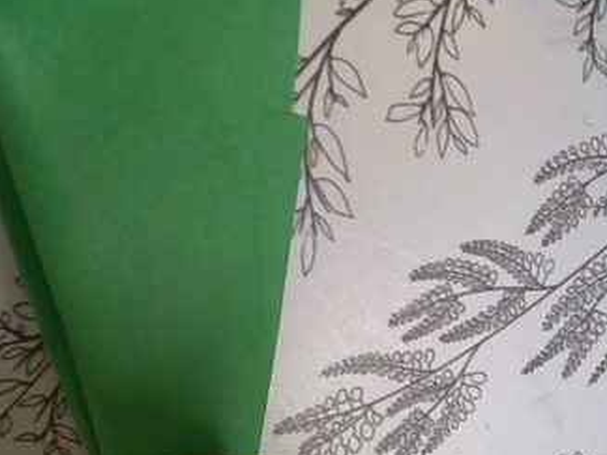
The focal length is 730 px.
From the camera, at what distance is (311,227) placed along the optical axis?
0.328ft

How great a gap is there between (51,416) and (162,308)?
0.02 meters

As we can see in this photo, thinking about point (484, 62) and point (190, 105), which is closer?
point (190, 105)

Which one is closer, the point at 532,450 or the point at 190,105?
the point at 190,105

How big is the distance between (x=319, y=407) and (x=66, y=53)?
0.06m

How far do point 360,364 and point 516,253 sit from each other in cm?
3.0

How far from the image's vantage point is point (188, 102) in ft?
0.29

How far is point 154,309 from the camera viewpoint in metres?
0.09

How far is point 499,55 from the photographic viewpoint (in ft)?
0.36

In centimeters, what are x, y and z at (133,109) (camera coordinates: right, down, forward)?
(-2.1, -1.4, 8.6)

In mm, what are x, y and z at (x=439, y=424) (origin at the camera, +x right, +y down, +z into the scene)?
(20, 29, 112)

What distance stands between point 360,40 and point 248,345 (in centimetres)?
4.4

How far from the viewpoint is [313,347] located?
0.333 ft

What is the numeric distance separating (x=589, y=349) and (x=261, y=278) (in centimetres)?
6.0

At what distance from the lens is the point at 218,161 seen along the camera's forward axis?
0.301 ft

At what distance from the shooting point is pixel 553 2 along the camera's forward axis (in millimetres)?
115

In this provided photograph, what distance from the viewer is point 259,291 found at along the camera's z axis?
0.10 meters

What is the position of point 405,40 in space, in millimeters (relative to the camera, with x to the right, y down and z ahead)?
(14, -26, 104)

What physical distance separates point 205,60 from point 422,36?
33mm

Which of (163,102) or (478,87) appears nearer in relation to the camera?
(163,102)

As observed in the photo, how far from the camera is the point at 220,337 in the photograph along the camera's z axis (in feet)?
0.31
